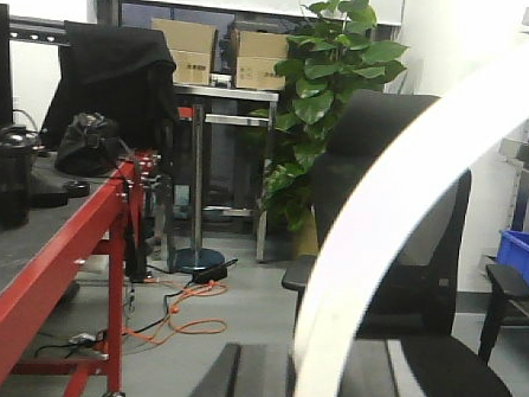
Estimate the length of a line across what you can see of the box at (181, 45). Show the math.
True span ≈ 29.2 cm
Endpoints: (177, 82), (185, 21)
Span in pixels = √((185 − 177)² + (82 − 21)²) = 62 px
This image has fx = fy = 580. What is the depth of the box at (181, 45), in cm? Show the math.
Depth = focal length × true span / span in pixels = 580 × 29.2 / 62 = 273.2 cm
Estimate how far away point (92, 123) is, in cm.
174.1
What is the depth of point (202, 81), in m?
2.896
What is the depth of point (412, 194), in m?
0.080
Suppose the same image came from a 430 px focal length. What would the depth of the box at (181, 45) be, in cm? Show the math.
Depth = focal length × true span / span in pixels = 430 × 29.2 / 62 = 202.5 cm
